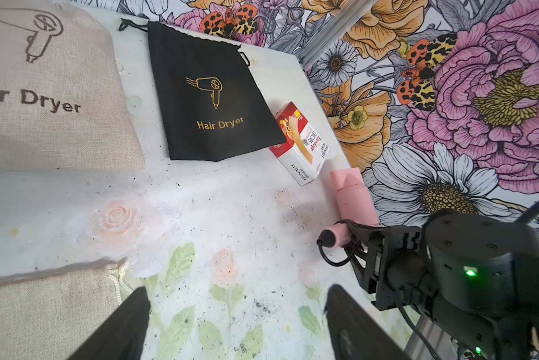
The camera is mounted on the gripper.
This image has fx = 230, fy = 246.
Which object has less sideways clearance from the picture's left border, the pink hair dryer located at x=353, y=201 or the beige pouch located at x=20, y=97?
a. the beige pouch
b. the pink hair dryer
a
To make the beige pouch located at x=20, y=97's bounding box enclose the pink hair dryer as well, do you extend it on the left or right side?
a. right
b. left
a
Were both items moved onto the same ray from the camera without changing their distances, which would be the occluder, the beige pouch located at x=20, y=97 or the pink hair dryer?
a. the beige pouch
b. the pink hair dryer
a
